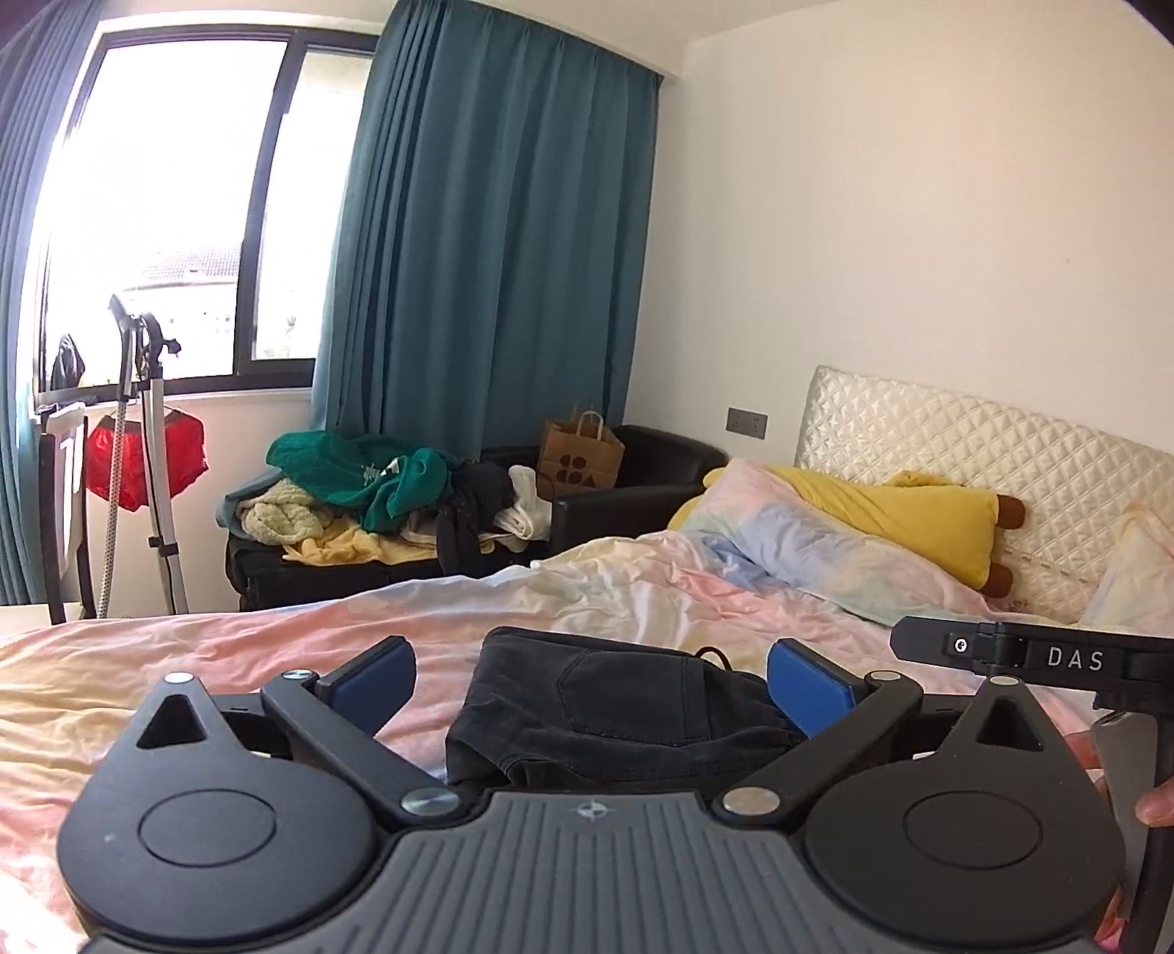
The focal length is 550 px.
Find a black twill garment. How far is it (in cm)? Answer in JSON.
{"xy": [560, 713], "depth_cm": 57.3}
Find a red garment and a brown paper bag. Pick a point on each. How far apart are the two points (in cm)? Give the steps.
Red garment: pixel (181, 428), depth ~ 114.4 cm
Brown paper bag: pixel (580, 455), depth ~ 199.9 cm
Offset in the image plane ~ 105.2 cm
Depth offset = 199.9 - 114.4 = 85.5 cm
Distance = sqrt(offset in the image plane**2 + depth offset**2) = sqrt(105.2**2 + 85.5**2) = 135.6 cm
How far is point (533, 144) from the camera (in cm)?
177.3
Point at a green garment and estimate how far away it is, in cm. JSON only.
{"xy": [381, 478], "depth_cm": 152.7}
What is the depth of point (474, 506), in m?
1.57
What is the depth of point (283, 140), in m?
1.40
